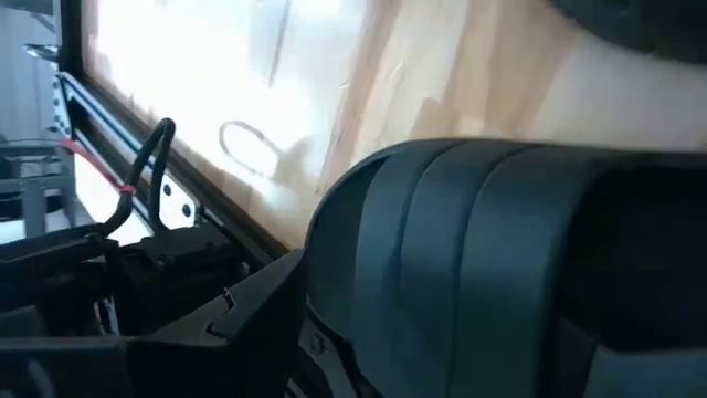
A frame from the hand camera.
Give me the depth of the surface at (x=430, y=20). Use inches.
roughly 5.5 in
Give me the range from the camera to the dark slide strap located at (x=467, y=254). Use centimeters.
roughly 8.8 cm
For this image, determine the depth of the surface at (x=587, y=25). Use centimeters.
roughly 10.5 cm
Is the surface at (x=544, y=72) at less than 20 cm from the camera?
yes
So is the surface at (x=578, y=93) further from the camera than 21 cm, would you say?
no
